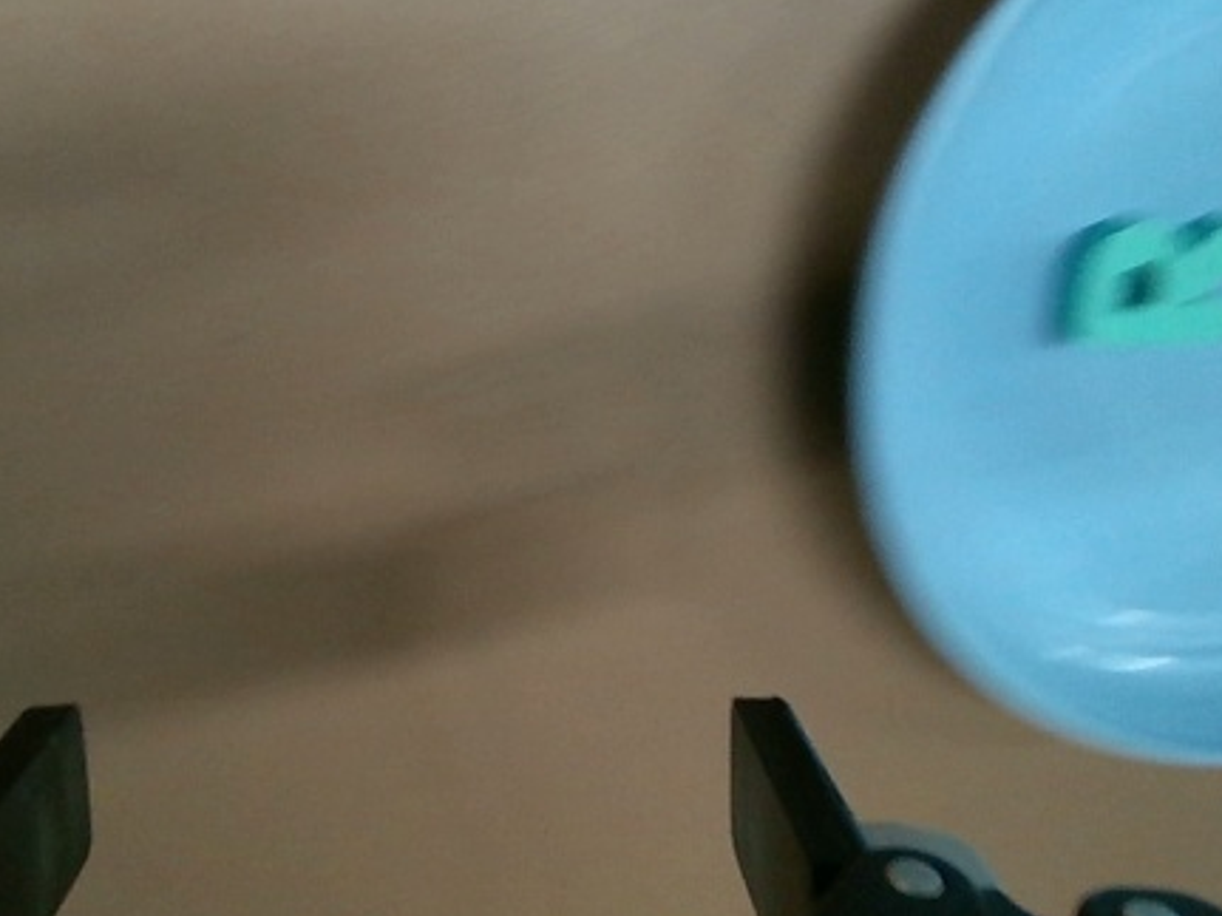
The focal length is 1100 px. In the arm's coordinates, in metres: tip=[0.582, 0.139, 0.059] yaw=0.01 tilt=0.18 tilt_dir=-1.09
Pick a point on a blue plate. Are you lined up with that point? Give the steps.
Blue plate: at (1047, 543)
Where the gripper would land: (400, 526)
Error right in the image ≈ 0.139 m
Error up in the image ≈ -0.010 m
Image right, in the arm's axes = (cos(yaw), sin(yaw)) = (cos(0.01), sin(0.01)) = (1.000, 0.010)
Image up, in the arm's axes = (-sin(yaw), cos(yaw)) = (-0.010, 1.000)
Move = error right * image right + error up * image up = 0.139 * (1.000, 0.010) + (-0.010) * (-0.010, 1.000) = (0.139, -0.009) m
Target = tip + move = (0.582, 0.139) + (0.139, -0.009) = (0.721, 0.130) m
Length of the move = sqrt(0.139^2 + (-0.009)^2) = 0.139 m
Lined up (within 0.02 m)? 0.139 >= 0.02, so no
